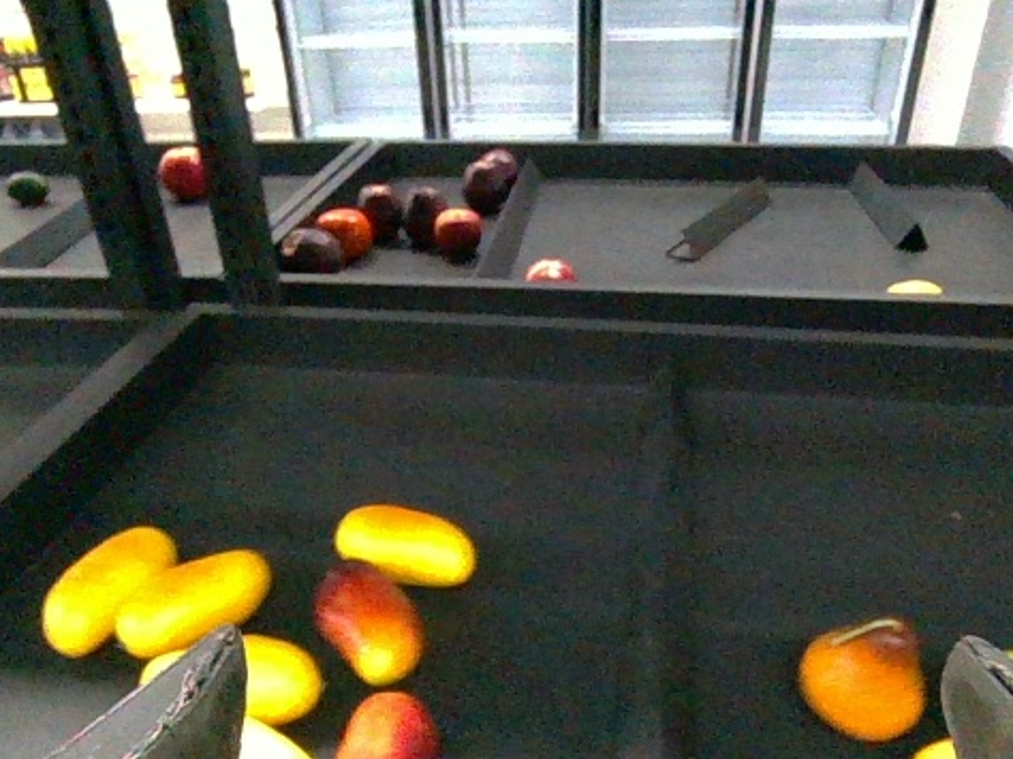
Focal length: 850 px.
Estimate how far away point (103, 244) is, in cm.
99.7
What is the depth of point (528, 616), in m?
0.666
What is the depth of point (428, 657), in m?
0.629
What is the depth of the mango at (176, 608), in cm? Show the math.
Real size ≈ 12.1 cm
Opposite edges: (119, 634), (271, 566)
Size in pixels = √((271 − 119)² + (634 − 566)²) = 167 px
Depth = focal length × real size ÷ size in pixels = 850 × 12.1 ÷ 167 = 61.6 cm
